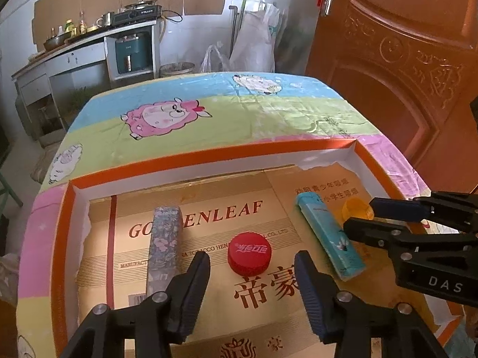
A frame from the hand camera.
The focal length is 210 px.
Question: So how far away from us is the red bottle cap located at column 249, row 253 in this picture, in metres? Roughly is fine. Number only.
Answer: 0.14

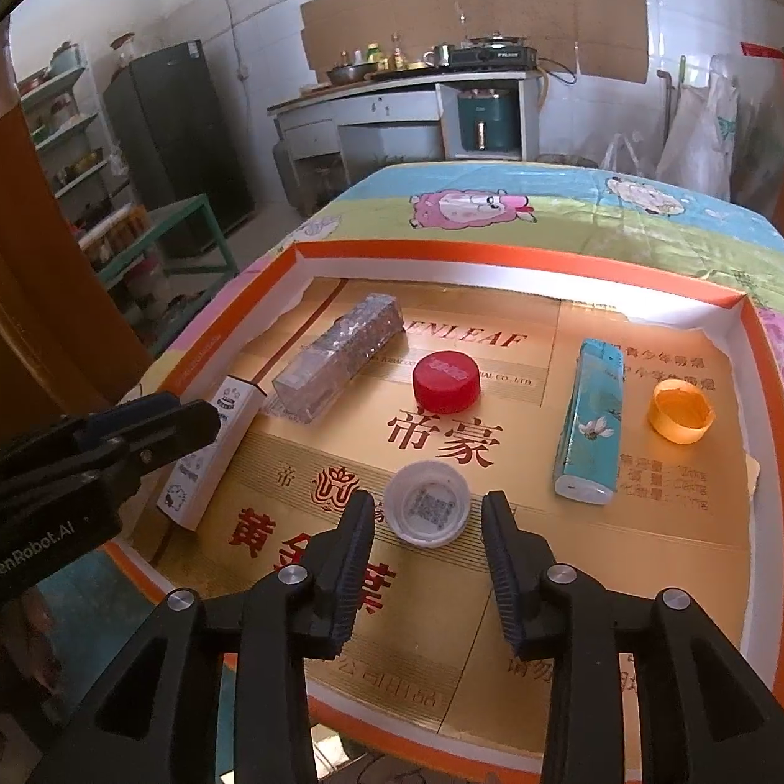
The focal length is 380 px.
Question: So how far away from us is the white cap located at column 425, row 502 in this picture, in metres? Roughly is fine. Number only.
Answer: 0.14

